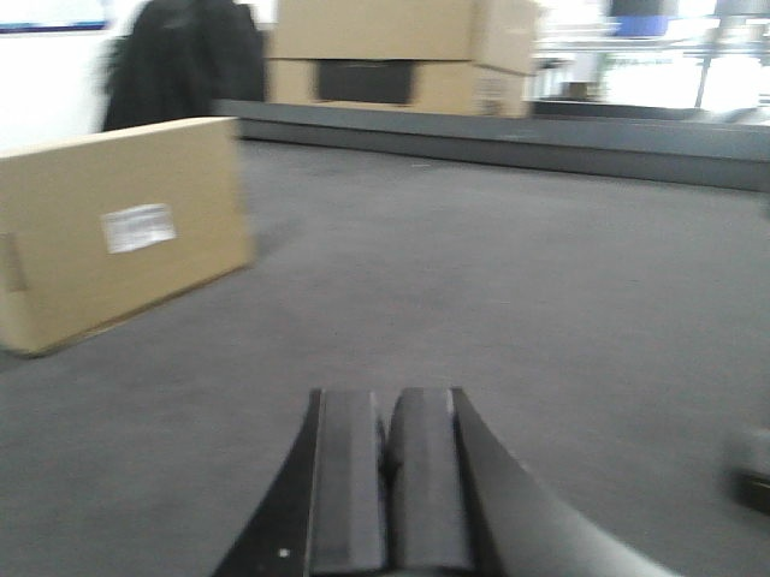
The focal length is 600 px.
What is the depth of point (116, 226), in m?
0.48
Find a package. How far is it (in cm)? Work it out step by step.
Pixel: (122, 247)
Edges: (101, 133), (131, 314)
Span in pixels = √((131 − 101)² + (314 − 133)²) = 183 px
Actual span ≈ 15.2 cm
Distance = focal length × actual span / span in pixels = 600 × 15.2 / 183 = 49.8 cm
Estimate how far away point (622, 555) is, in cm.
7.1
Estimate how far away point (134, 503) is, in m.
0.32
